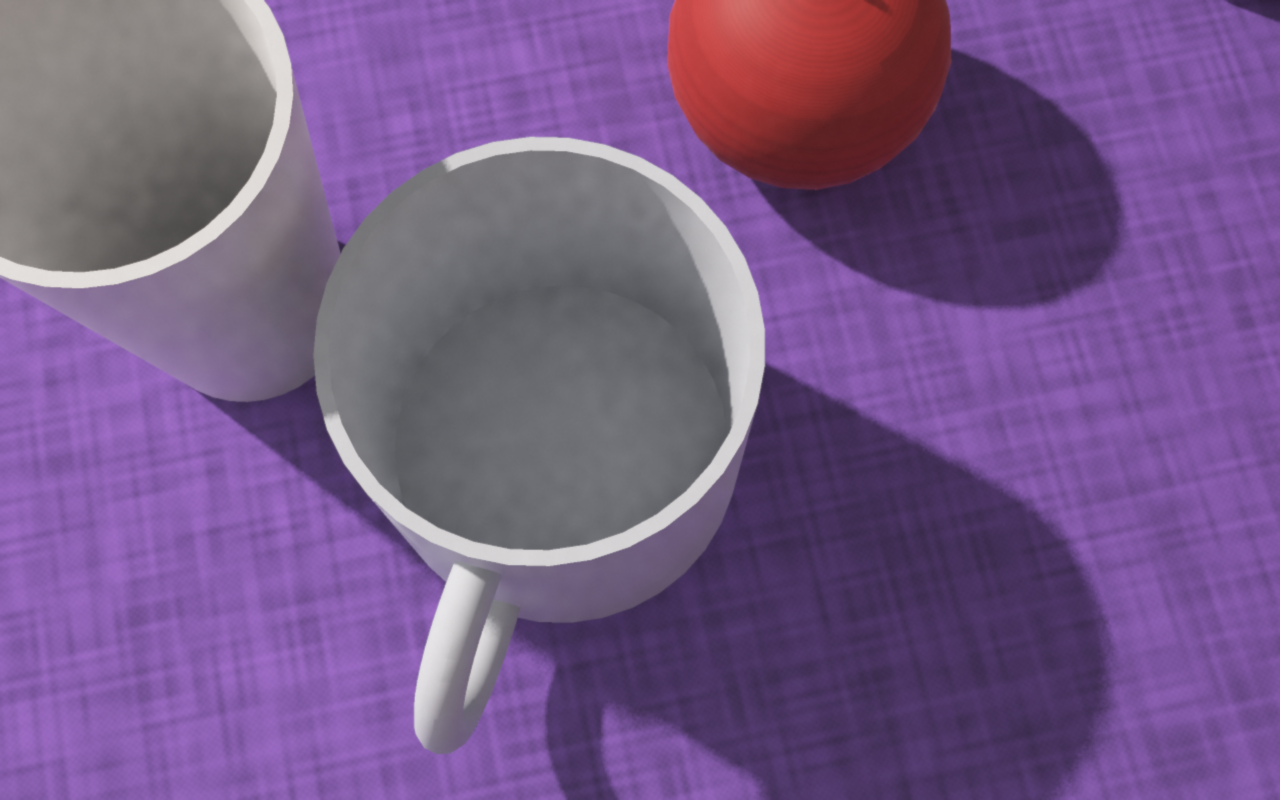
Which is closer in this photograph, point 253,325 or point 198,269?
point 198,269

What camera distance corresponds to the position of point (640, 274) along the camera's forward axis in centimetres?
35.7

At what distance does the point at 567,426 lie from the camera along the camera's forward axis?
36.9cm

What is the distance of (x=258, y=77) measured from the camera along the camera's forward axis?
12.20 inches

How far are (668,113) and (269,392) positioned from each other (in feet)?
0.430

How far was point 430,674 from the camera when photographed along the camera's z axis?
0.934ft

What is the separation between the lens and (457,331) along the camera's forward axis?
0.376 meters

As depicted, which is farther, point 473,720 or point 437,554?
point 473,720

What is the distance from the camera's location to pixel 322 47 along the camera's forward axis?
403 mm

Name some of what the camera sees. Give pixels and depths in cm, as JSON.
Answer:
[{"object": "mug", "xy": [539, 391], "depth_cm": 37.1}]

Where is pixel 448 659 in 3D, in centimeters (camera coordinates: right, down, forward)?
(-3.8, 5.1, 28.4)

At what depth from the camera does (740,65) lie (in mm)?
339

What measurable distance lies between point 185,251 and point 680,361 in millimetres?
145

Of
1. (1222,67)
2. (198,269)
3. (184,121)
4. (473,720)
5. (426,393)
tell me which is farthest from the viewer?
(1222,67)

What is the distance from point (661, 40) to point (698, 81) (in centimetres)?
6.0

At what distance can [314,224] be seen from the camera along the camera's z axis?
31.3 cm

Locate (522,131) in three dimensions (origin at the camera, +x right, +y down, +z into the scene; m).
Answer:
(-0.032, -0.073, 0.396)

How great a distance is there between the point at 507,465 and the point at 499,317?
4.0cm
